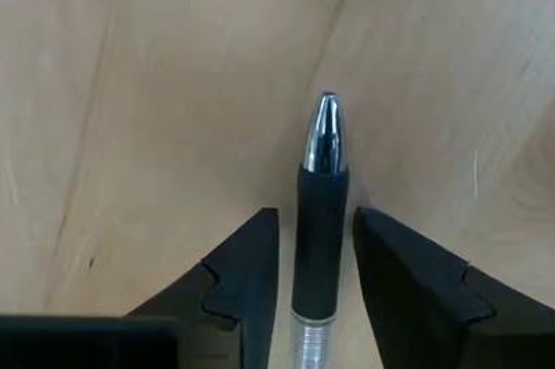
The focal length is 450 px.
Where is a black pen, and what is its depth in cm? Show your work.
Position in the image: (324, 159)
Opposite edges: (296, 241), (340, 243)
Apparent span = √((340 − 296)² + (243 − 241)²) = 44 px
Physical span ≈ 1.0 cm
Depth = focal length × physical span / apparent span = 450 × 1.0 / 44 = 10.2 cm
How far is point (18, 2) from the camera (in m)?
0.10
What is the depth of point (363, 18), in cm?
9.8
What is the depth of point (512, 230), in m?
0.11
